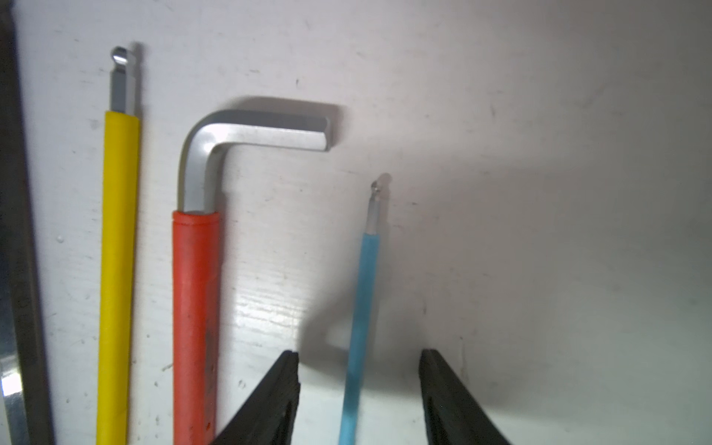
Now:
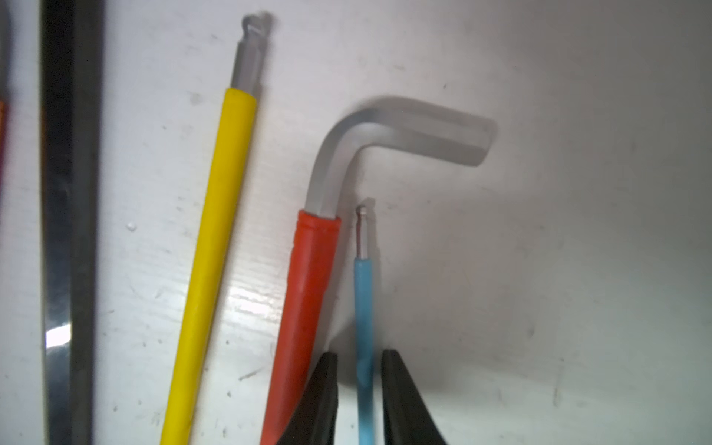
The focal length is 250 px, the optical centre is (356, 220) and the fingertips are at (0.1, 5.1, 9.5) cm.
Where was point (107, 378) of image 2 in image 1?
[58, 373]
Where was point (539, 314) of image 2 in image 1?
[427, 290]
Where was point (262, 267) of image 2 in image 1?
[166, 264]
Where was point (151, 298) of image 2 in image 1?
[83, 300]
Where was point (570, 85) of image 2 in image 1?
[413, 63]
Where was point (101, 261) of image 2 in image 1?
[41, 271]
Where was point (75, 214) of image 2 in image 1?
[9, 232]
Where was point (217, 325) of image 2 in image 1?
[137, 320]
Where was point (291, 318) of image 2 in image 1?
[178, 307]
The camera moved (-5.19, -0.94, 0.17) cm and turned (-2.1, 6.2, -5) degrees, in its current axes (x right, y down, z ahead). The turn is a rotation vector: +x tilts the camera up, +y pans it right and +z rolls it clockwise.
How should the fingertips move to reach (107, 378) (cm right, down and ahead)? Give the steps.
Same point in image 1: (58, 373)
Lens distortion: small
With the camera's turn undone = (58, 373) rotated by (2.1, -6.2, 5) degrees = (-24, 352)
Disparity in x = -24 - 107 = -131 px
Pixels from centre = -24 - 356 = -380 px
Depth = (focal length * move right - pixels from centre * move ahead) / disparity = (250 * (-5.19) - (-380) * 0.17) / (-131) = (-1297.5 - (-64.6)) / (-131) = -1232.9 / (-131) = 9.4 cm
Right of the camera ≈ -9.4 cm
Down from the camera ≈ 5.6 cm
Offset = (right, down, depth) - fingertips = (-9.4, 5.6, 9.4) - (0.1, 5.1, 9.5) = (-9.5, 0.5, -0.1) cm
Between the fingers? no
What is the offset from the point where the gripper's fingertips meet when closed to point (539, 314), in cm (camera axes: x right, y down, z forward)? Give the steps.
Same point in image 1: (427, 290)
Lens distortion: small
With the camera's turn undone = (427, 290) rotated by (2.1, -6.2, 5) degrees = (392, 283)
Disparity in x = 392 - 539 = -147 px
Pixels from centre = 392 - 356 = 36 px
Depth = (focal length * move right - pixels from centre * move ahead) / disparity = (250 * (-5.19) - 36 * 0.17) / (-147) = (-1297.5 - 6.12) / (-147) = -1303.62 / (-147) = 8.9 cm
Right of the camera ≈ 6.5 cm
Down from the camera ≈ 3.1 cm
Offset = (right, down, depth) - fingertips = (6.5, 3.1, 8.9) - (0.1, 5.1, 9.5) = (6.4, -2.0, -0.6) cm
Between the fingers? no
